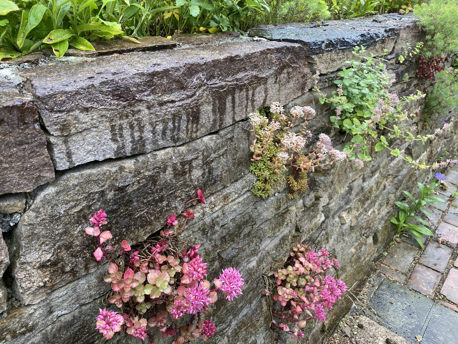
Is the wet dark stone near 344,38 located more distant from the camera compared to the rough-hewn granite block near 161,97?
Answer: Yes.
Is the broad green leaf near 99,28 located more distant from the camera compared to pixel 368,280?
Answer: No.
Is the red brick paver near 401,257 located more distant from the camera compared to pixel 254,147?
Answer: Yes.
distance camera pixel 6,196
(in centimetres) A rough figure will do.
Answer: 53cm.
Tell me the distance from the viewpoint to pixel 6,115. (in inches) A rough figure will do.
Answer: 20in.
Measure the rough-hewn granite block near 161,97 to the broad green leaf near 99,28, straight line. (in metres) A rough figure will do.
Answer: 0.17m.
